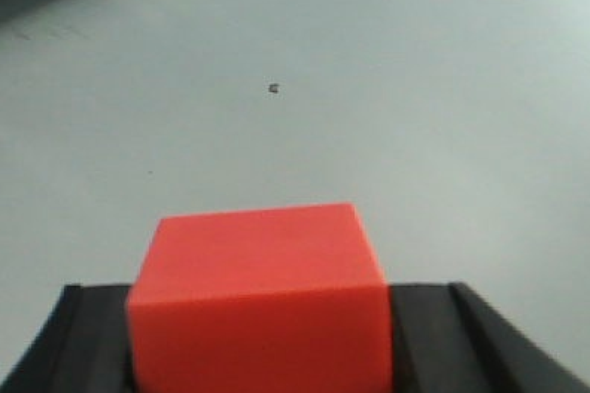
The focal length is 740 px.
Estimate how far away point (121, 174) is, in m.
1.40
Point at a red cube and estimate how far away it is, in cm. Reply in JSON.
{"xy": [259, 314], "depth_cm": 9.5}
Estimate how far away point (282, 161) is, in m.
1.49
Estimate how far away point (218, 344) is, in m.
0.10
